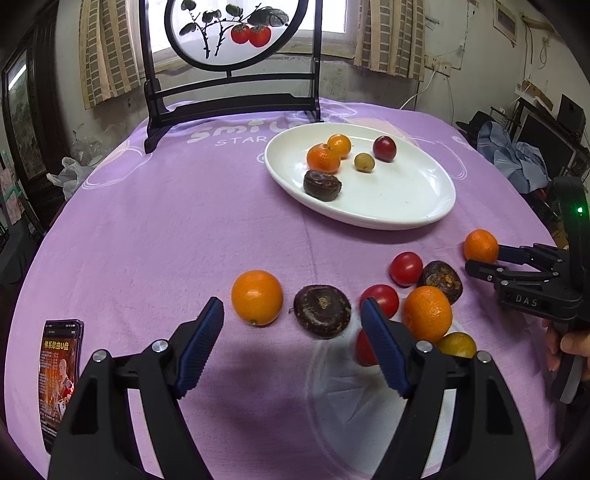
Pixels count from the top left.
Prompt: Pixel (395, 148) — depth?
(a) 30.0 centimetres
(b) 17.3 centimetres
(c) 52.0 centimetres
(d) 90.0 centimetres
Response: a

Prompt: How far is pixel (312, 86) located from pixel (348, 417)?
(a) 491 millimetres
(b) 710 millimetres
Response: a

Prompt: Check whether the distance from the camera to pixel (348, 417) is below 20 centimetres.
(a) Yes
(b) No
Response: a

